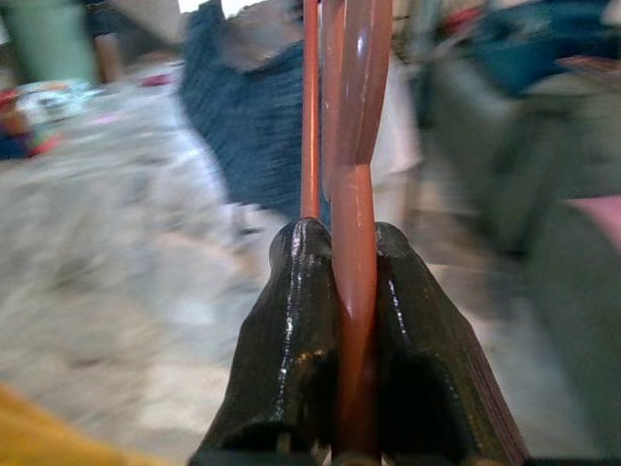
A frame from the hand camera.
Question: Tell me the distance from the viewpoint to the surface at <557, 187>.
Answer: 38.1 inches.

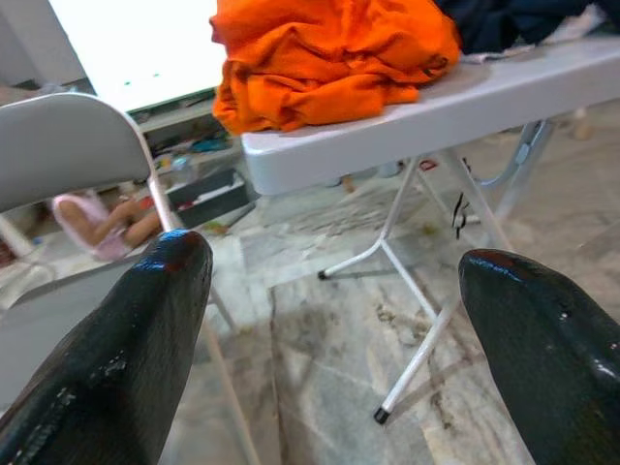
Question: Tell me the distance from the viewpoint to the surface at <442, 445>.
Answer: 32.5 inches.

